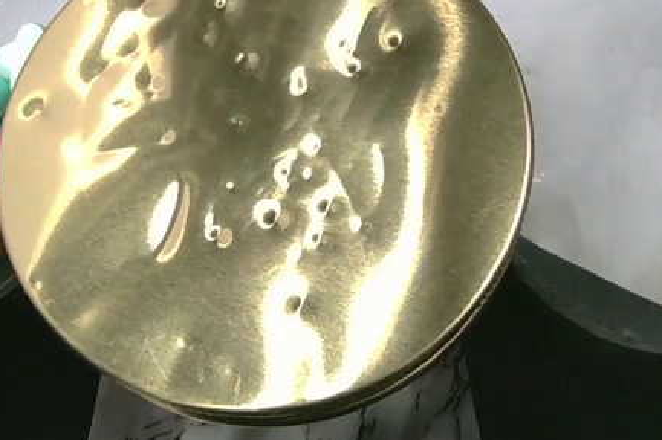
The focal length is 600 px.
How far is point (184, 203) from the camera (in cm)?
8.6
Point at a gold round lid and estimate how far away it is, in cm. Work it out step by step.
Pixel: (266, 141)
Endpoints: (59, 16), (474, 312)
Size in pixels = sqrt((474 - 59)**2 + (312 - 16)**2) = 510 px
True size ~ 7.9 cm
Distance from the camera = focal length * true size / size in pixels = 600 * 7.9 / 510 = 9.3 cm
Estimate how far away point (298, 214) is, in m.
0.09
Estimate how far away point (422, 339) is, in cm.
7.8
